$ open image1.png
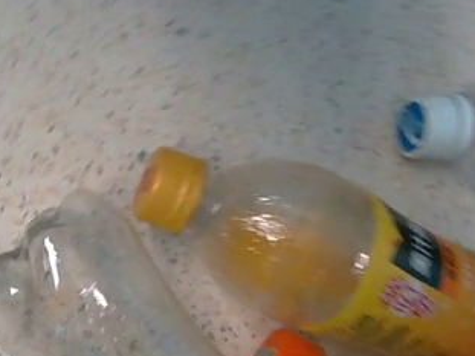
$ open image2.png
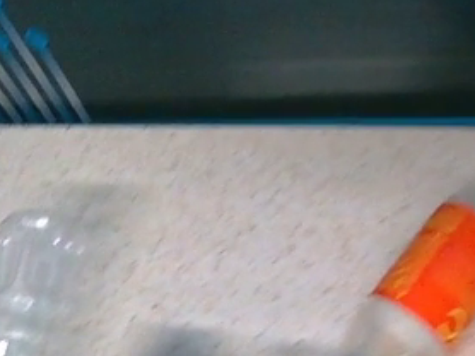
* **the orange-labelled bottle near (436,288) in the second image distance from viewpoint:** 366 mm
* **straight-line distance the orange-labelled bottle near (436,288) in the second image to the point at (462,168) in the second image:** 140 mm
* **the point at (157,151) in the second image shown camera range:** 565 mm
